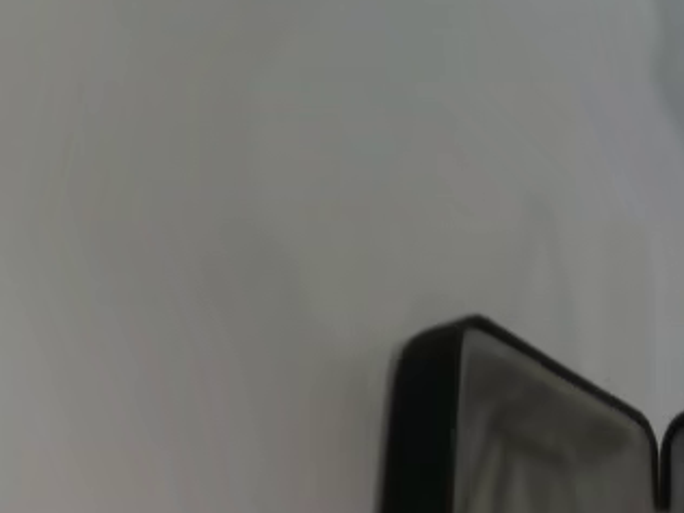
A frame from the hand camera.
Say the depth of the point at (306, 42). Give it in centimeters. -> It's roughly 22.3 cm from the lens.
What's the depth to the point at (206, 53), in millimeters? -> Depth: 204 mm.
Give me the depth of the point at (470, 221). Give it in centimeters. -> Somewhere near 24.7 cm.
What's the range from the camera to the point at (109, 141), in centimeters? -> 18.4 cm or so.
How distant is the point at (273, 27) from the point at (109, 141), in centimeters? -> approx 4.5 cm
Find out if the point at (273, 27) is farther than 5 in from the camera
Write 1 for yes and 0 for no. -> 1
